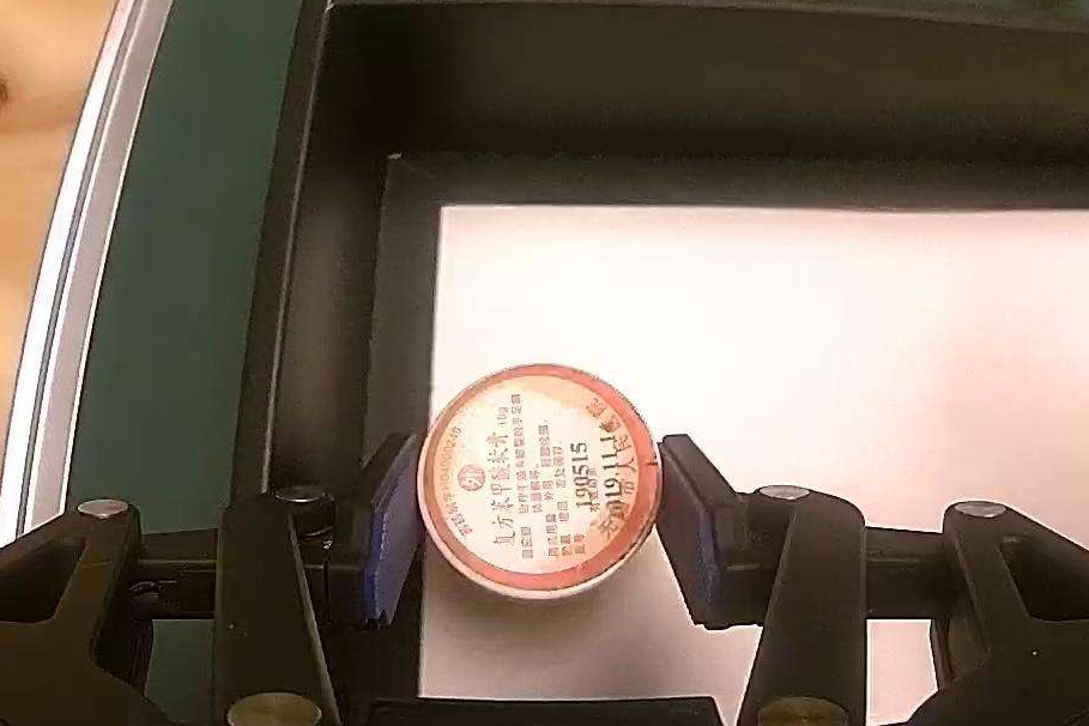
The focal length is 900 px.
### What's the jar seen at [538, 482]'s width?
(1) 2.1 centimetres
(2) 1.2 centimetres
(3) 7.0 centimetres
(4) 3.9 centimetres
4

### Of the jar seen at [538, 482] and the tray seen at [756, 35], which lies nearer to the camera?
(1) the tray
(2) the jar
2

